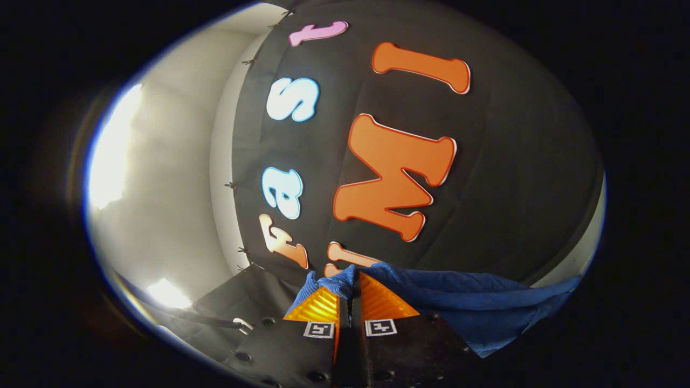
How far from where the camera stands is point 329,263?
0.664 meters

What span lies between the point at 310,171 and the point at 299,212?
0.641ft

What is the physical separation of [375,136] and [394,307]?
0.452 meters

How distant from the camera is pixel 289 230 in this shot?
722 millimetres

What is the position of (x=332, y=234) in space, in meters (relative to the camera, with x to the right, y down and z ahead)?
(-0.052, 0.150, 0.616)

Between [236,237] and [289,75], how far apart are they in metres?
1.204

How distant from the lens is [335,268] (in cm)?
65.5

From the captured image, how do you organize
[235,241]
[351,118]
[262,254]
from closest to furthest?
[351,118] < [262,254] < [235,241]

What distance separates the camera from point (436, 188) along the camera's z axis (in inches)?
16.69

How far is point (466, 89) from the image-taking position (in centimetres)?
28.9

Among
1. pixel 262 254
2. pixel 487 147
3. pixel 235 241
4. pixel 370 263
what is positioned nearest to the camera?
pixel 487 147

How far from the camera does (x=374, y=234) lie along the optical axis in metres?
0.542

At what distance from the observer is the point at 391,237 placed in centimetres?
52.3

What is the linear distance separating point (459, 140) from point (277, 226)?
79.3 centimetres

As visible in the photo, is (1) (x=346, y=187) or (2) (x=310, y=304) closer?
(2) (x=310, y=304)

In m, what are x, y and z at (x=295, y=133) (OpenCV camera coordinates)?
(-0.180, -0.259, 0.557)

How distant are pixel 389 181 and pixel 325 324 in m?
0.441

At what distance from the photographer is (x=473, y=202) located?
1.314ft

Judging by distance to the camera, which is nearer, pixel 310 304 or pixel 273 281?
pixel 310 304

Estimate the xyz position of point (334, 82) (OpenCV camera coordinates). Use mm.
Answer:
(-38, -411, 428)

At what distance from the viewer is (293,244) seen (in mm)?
732

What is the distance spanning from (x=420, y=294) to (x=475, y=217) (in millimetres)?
429

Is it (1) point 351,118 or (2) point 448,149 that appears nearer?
(2) point 448,149
